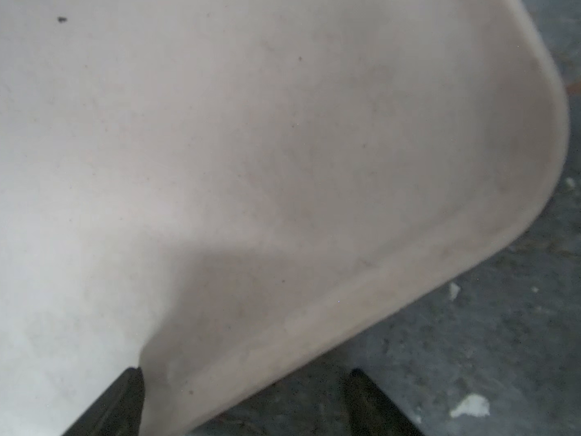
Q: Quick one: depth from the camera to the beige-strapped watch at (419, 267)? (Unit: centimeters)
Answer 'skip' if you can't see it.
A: skip
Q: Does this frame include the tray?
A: Yes.
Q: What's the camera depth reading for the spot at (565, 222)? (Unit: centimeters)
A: From the viewpoint of this photo, the spot at (565, 222) is 10.4 centimeters away.
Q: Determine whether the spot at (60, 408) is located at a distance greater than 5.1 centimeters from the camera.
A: Yes.
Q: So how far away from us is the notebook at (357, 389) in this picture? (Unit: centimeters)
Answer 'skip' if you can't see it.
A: skip
